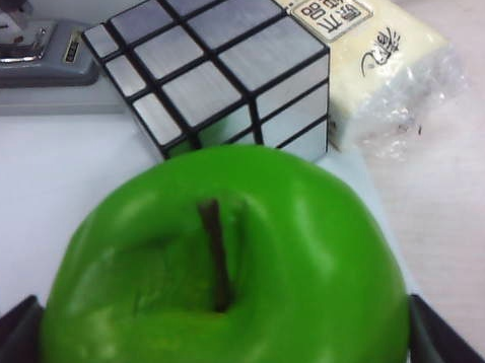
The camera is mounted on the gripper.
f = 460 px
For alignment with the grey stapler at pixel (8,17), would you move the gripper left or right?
left
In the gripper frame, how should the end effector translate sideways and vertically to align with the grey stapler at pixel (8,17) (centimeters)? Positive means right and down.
-9.7, -2.0
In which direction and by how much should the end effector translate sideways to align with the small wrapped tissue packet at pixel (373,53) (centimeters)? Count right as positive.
4.6
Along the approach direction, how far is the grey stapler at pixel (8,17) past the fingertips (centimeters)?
11.6
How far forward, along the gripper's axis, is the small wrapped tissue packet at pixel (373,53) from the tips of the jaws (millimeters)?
96
